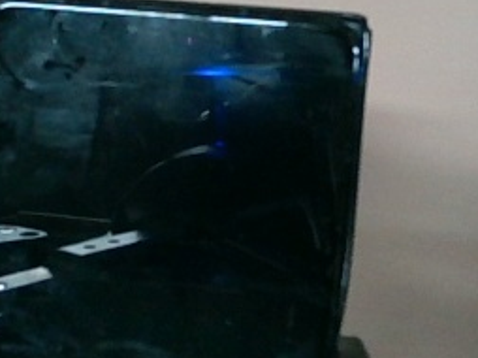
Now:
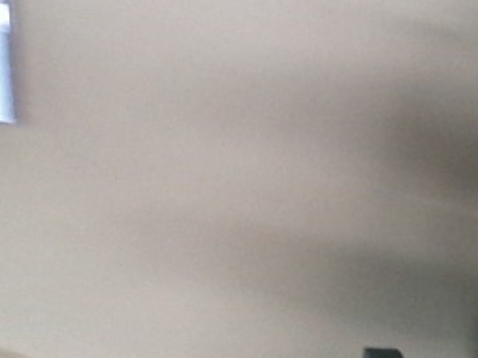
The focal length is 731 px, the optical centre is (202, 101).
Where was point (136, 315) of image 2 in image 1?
out of view
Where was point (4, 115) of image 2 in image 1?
out of view
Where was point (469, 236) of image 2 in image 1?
out of view
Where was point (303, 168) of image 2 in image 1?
out of view
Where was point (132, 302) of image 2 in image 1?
out of view
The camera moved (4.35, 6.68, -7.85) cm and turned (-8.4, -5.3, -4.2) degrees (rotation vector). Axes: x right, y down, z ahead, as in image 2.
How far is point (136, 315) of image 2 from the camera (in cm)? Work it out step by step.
Match in image 1: out of view, so can't triangulate
Depth by eye ≈ 41.5 cm
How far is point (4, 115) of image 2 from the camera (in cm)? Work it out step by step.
Match in image 1: out of view, so can't triangulate
Depth by eye ≈ 39.3 cm
